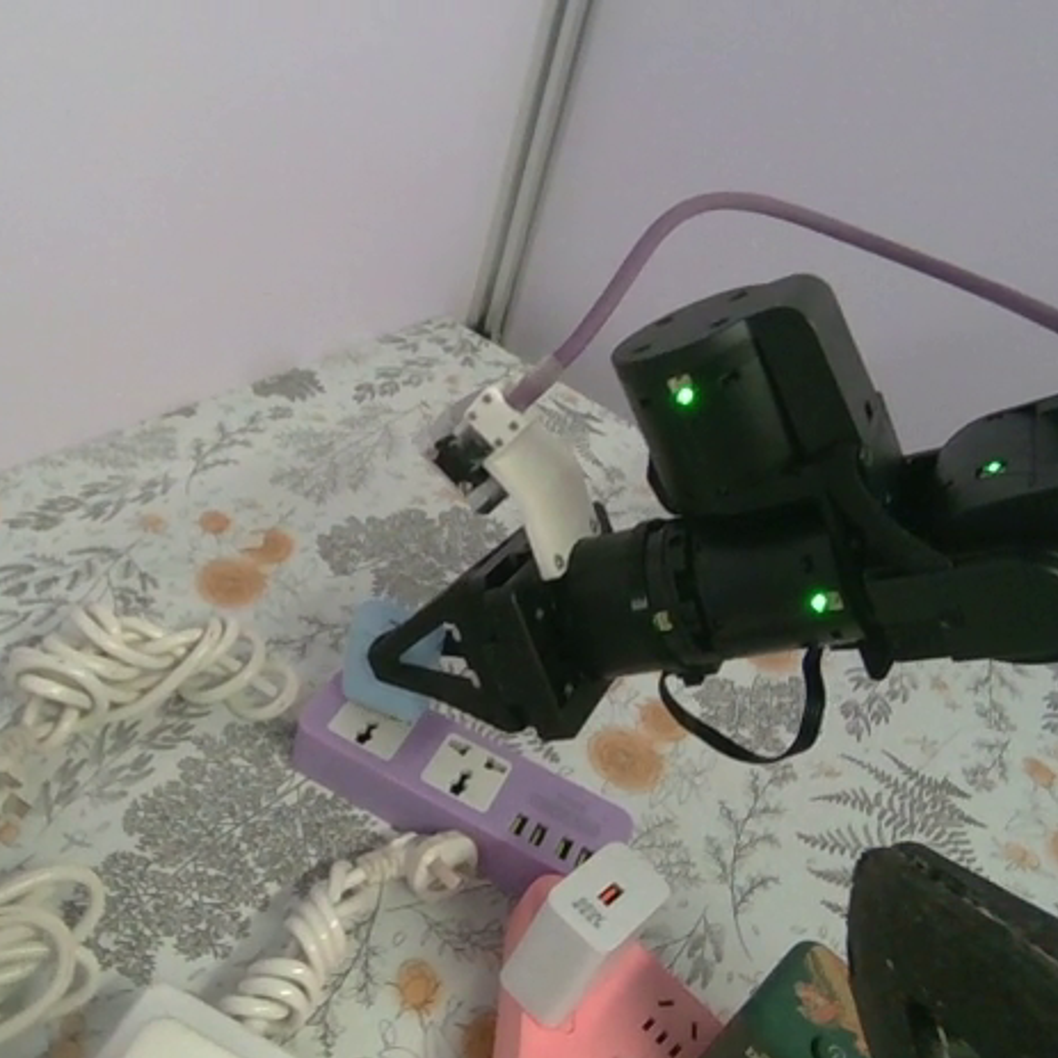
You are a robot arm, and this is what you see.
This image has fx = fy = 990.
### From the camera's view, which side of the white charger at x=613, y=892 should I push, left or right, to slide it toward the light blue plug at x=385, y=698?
right

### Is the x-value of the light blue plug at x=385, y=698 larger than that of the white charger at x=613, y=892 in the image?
no

